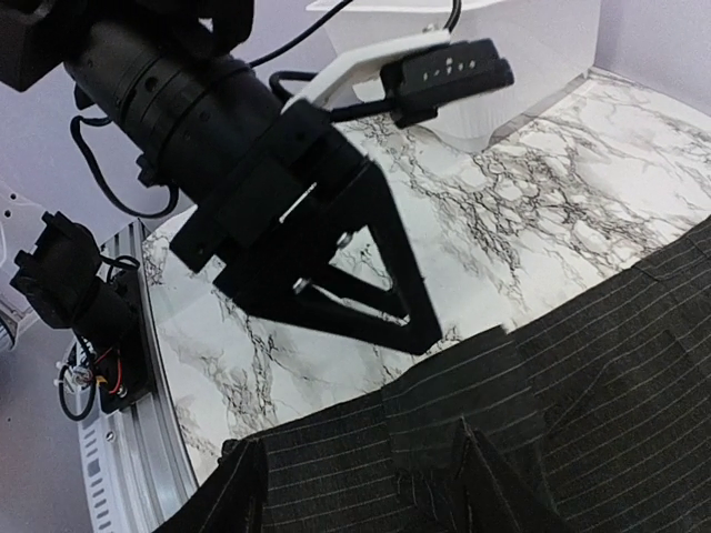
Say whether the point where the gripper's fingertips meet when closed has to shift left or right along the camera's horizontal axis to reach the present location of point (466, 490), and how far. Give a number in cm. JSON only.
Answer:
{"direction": "right", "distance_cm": 2.9}

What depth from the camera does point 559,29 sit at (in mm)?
326

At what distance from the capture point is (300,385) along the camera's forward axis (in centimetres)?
27.6

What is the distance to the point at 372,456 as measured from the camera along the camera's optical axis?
0.216 meters

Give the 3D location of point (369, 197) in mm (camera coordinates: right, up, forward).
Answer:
(7, 21, 121)

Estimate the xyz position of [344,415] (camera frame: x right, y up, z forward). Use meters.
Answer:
(-0.001, -0.098, 0.234)

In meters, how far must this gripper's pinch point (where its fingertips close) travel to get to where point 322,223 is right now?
0.070

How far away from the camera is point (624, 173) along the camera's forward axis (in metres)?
0.309

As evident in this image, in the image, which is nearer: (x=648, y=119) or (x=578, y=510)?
(x=578, y=510)

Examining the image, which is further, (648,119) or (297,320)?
(648,119)

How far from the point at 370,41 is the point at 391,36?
1.83 inches

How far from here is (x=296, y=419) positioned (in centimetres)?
25.9

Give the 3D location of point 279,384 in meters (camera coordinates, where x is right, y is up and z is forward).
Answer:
(-0.051, -0.093, 0.281)

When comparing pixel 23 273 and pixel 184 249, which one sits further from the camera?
pixel 23 273

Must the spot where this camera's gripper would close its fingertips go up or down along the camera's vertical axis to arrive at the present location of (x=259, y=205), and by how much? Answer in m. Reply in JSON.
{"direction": "up", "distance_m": 0.069}

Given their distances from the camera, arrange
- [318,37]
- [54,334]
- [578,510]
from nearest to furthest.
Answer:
1. [578,510]
2. [54,334]
3. [318,37]

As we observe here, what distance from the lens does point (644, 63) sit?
1.296 ft

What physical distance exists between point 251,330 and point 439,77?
0.853 ft

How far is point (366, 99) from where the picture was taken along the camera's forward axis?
1.592 ft

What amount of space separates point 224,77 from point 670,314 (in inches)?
12.00

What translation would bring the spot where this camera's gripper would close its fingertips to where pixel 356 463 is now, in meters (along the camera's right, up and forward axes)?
(0.005, -0.072, 0.121)

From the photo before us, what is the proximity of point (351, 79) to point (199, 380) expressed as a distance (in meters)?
0.274

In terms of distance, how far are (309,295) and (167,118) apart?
0.085 metres

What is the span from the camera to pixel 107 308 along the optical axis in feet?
1.085

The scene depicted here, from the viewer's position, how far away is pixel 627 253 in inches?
10.14

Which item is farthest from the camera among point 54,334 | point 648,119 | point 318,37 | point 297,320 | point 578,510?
point 318,37

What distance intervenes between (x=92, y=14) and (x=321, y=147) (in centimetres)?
11.6
